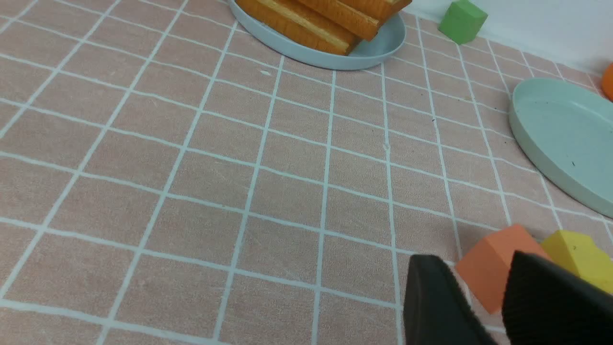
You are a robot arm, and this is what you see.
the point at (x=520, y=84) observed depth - 0.46 m
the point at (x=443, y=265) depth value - 0.11 m
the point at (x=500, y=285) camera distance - 0.25 m
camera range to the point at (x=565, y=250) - 0.28 m
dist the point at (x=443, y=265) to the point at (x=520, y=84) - 0.42 m
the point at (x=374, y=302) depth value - 0.25 m
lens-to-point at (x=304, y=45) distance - 0.41 m
